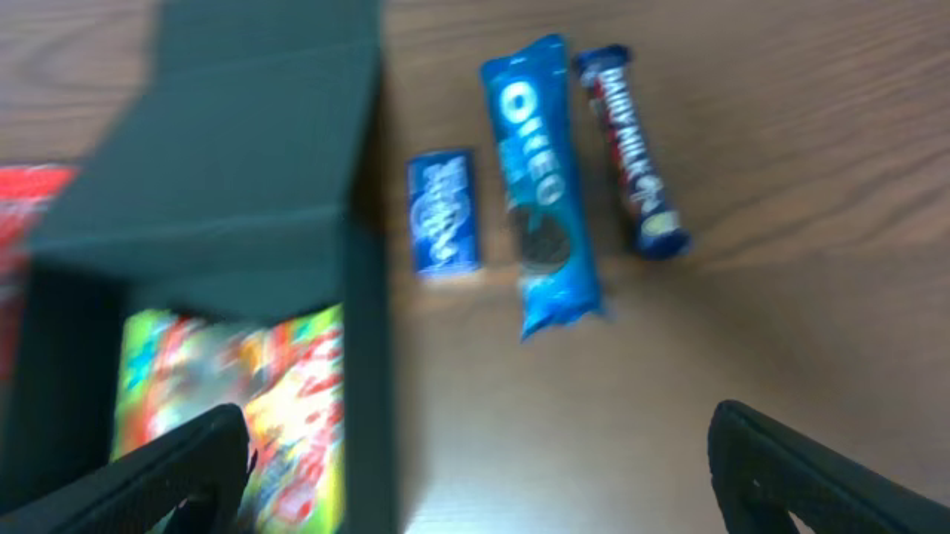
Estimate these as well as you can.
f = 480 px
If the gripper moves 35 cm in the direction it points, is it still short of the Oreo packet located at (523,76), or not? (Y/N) N
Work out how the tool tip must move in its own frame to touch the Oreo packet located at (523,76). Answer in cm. right: 3.1 cm, up: 5.4 cm, forward: 25.2 cm
